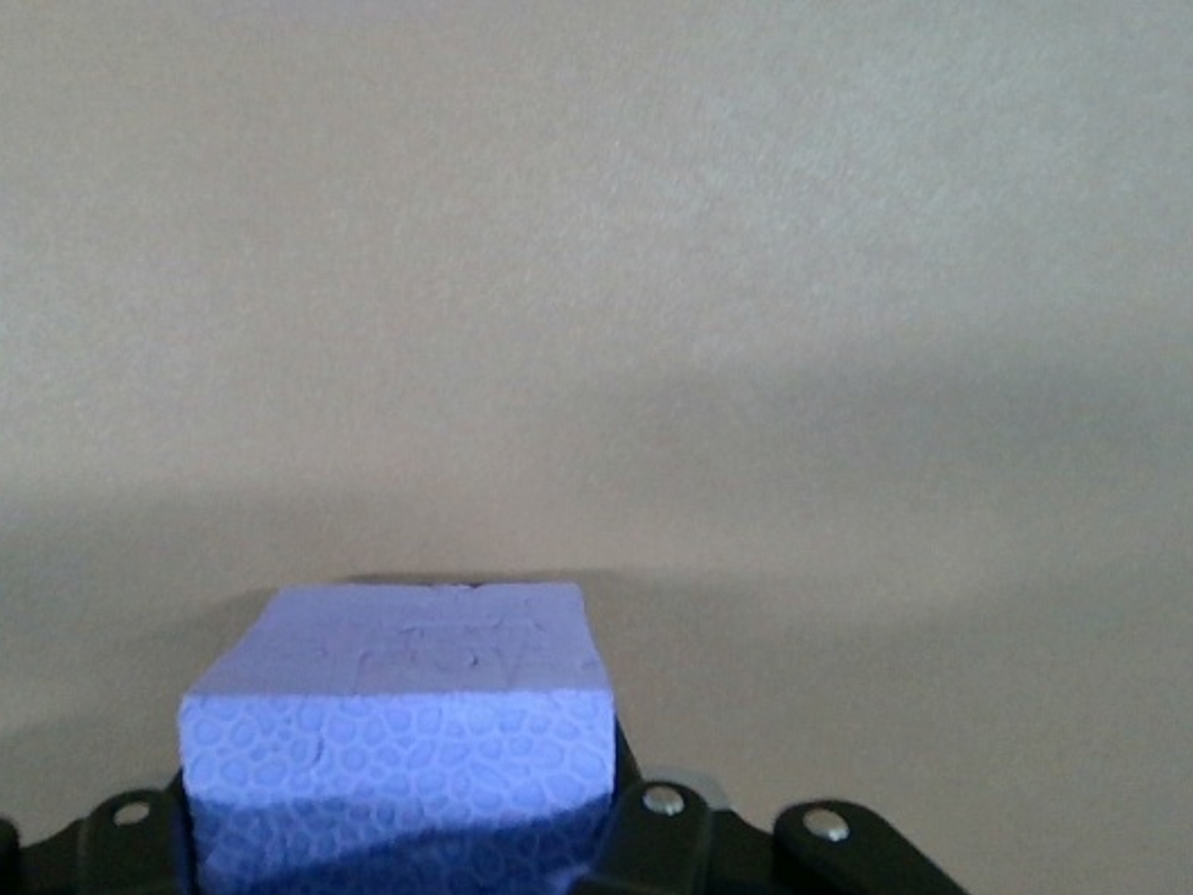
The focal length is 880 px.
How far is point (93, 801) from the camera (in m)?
0.18
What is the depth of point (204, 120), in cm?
17.9
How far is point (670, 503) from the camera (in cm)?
18.6
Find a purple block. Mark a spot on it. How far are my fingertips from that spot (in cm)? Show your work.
Where the fingertips would meet: at (421, 717), depth ≈ 16.4 cm
Purple block: at (400, 745), depth ≈ 11.6 cm
Ahead = object depth - fingertip depth = 11.6 - 16.4 = -4.8 cm
Right of the fingertips ≈ 0.0 cm
Down from the fingertips ≈ -1.4 cm
Distance = √(ahead² + right² + down²) = √((-4.8)² + 0.0² + (-1.4)²) = 5.0 cm
